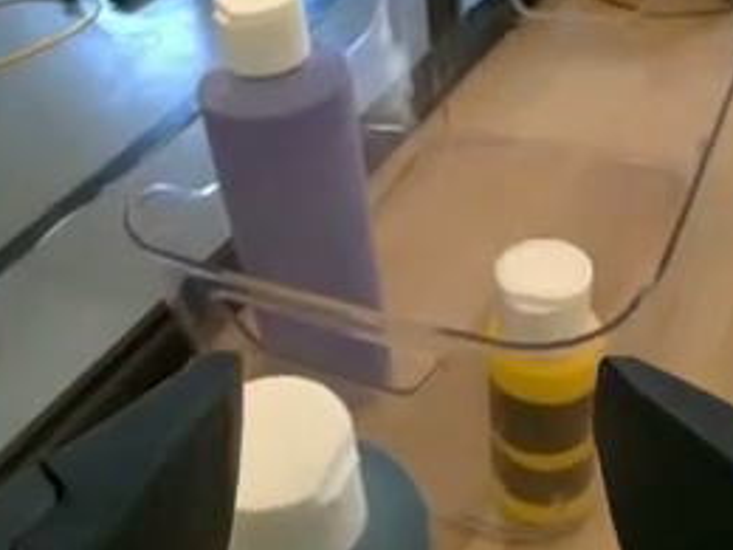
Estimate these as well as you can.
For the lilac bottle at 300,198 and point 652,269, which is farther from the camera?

point 652,269

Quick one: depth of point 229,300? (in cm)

27.9 cm

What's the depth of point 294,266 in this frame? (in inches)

12.2 in

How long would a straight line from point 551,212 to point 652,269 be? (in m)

0.059 m

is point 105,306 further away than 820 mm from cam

yes

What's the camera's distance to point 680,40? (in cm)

54.9 cm

